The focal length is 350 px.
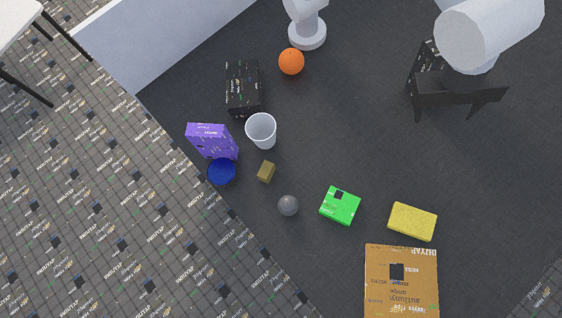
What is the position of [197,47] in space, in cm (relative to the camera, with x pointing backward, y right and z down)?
(-120.1, -29.0, -38.7)

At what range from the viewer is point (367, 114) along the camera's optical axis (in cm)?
103.9

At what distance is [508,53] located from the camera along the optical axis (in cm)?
105.7

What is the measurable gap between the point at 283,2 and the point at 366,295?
846 millimetres

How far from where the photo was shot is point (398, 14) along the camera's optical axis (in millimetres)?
1153

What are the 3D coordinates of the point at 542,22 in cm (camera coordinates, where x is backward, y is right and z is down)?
(-108.1, 81.5, -42.4)

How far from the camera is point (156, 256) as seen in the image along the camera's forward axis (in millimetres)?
1754

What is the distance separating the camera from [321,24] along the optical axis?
1.132 m

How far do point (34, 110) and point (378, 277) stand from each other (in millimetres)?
2282

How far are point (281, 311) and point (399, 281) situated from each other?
0.899 meters

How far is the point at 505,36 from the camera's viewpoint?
472 millimetres

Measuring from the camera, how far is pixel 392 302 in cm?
83.4

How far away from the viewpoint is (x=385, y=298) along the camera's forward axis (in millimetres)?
838

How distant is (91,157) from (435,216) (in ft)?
6.112

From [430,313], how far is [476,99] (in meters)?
0.507

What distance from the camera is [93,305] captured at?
1.704 metres

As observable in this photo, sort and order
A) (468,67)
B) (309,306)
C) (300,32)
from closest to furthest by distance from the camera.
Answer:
(468,67) < (300,32) < (309,306)

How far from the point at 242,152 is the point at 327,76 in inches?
14.23

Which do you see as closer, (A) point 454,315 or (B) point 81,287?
(A) point 454,315

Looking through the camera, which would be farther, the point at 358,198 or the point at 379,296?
the point at 358,198

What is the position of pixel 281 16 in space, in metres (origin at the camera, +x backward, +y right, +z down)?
(-1.207, 0.001, -0.497)

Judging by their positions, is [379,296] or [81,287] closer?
[379,296]

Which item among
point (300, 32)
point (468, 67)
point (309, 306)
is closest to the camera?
point (468, 67)
